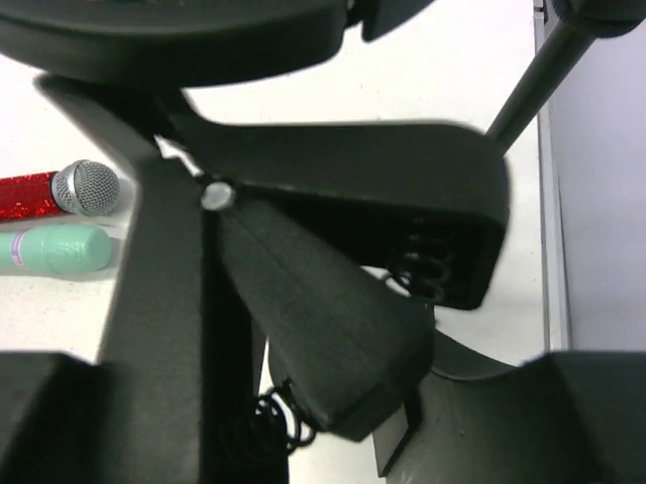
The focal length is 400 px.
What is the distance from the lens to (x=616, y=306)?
32.3 cm

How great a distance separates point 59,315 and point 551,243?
449mm

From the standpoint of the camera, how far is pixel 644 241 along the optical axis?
0.305 metres

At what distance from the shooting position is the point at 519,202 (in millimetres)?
371

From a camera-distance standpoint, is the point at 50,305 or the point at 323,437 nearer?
the point at 323,437

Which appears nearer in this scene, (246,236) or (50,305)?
(246,236)

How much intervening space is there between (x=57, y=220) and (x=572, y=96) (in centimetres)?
52.9

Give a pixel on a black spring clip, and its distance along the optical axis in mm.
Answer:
[343, 202], 64 mm

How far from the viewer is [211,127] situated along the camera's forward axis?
0.250ft

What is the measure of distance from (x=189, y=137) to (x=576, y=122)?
1.431 feet

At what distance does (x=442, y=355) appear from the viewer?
7.9 centimetres

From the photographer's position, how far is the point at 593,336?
13.26 inches

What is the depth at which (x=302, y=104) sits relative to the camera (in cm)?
40.9

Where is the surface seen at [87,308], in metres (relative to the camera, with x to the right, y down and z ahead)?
(-0.208, 0.060, 0.351)

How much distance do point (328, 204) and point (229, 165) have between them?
0.062ft

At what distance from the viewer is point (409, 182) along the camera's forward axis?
65mm

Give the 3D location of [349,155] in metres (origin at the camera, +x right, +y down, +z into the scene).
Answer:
(0.005, -0.015, 0.069)

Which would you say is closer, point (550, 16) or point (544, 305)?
point (544, 305)
